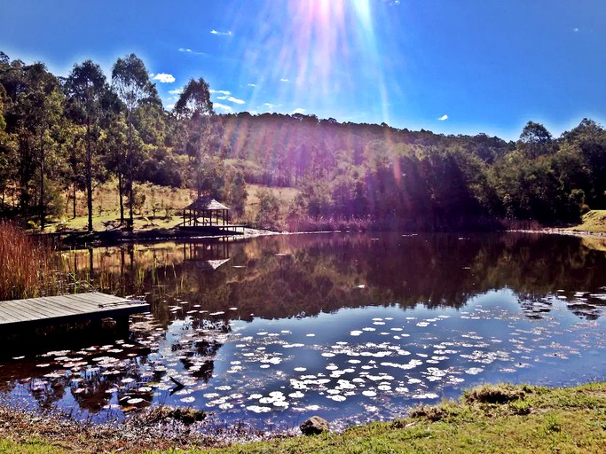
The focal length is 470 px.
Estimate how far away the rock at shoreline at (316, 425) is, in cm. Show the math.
Endpoints: (300, 431), (327, 422)
True size ≈ 35.3 cm
Size in the image = sqrt((327 - 300)^2 + (431 - 422)^2) = 28 px
Depth = focal length * true size / size in the image = 470 * 35.3 / 28 = 592.5 cm
